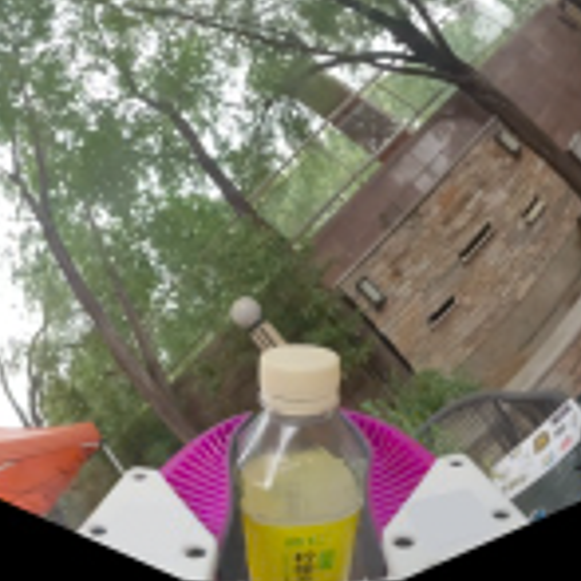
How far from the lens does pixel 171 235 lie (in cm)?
318.9

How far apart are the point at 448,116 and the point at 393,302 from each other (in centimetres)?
222.9

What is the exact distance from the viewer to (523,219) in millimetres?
2905

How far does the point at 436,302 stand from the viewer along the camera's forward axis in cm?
319.3

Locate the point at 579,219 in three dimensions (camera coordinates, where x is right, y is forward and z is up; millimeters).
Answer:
(3092, 2639, 729)

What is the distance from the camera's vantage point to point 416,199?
334.6 cm

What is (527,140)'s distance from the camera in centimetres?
290.1

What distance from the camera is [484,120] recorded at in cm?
311.5

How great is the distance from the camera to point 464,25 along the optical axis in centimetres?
300.1

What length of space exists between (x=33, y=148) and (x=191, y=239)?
2.024 metres

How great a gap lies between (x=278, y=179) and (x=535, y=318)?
9.858 ft

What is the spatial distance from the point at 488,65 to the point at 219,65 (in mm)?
3113

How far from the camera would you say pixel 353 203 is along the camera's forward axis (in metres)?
3.571

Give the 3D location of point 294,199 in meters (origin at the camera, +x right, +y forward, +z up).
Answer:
(0.041, 3.603, 0.968)
